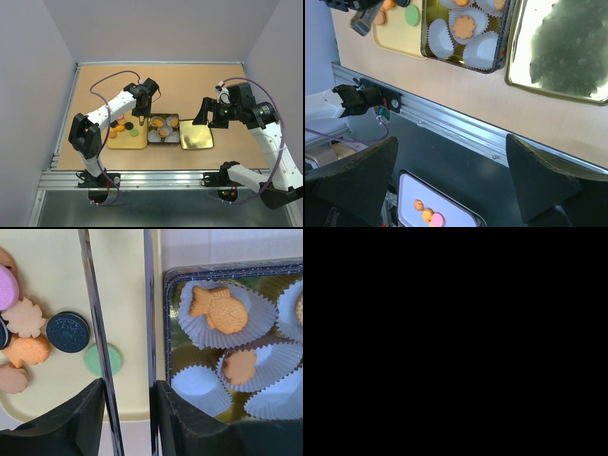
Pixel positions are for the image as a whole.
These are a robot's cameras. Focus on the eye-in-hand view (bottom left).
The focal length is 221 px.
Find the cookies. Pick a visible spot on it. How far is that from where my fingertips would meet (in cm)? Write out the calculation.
Where the fingertips would meet: pixel (130, 383), depth: about 14.9 cm
Cookies: pixel (67, 332), depth: about 23.5 cm
Ahead = object depth - fingertip depth = 23.5 - 14.9 = 8.6 cm
Right of the fingertips: about -7.1 cm
Down from the fingertips: about -4.5 cm
Distance = sqrt(ahead^2 + right^2 + down^2) = sqrt(8.6^2 + (-7.1)^2 + (-4.5)^2) = 12.0 cm
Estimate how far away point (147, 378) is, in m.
0.28
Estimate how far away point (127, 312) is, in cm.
23.2
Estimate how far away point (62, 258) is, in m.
0.21
